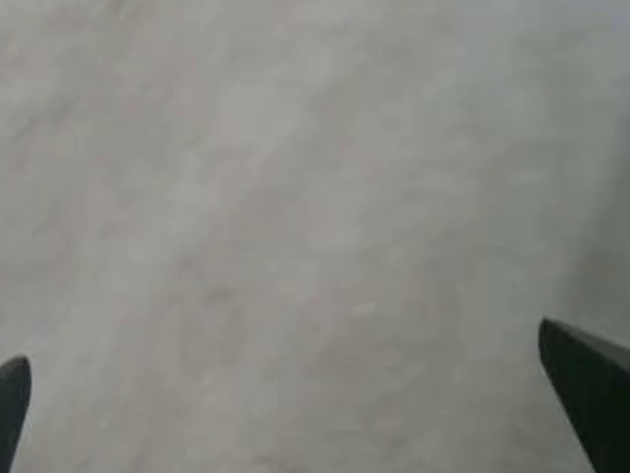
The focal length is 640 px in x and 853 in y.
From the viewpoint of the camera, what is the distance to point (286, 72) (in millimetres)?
295

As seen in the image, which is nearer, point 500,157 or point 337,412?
point 337,412

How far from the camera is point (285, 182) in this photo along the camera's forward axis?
10.82 inches

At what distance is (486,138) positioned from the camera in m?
0.332

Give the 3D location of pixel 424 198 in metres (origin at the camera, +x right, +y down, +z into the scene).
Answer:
(0.049, -0.013, 0.303)

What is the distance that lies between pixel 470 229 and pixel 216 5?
0.140 metres

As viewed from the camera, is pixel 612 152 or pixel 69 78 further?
pixel 612 152

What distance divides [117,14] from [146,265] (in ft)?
0.289

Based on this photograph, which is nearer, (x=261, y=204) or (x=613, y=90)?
(x=261, y=204)

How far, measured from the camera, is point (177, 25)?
11.03 inches

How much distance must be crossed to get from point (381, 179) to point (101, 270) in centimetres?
13.0

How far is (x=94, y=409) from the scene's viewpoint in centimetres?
21.1

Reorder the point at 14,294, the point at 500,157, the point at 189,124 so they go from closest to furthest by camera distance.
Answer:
the point at 14,294 < the point at 189,124 < the point at 500,157

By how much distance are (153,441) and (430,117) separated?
0.592 ft

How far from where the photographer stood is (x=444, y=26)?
1.141 ft

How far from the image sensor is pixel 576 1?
39.8 cm

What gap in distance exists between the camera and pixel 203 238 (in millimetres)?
250

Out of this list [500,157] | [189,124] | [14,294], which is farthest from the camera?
[500,157]

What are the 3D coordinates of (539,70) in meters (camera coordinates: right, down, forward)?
(0.119, -0.066, 0.365)

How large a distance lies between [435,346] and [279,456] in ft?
0.267

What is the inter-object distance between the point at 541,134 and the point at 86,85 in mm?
228

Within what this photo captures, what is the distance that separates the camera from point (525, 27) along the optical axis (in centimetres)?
37.3

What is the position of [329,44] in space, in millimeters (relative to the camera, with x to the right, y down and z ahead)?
(6, -67, 311)
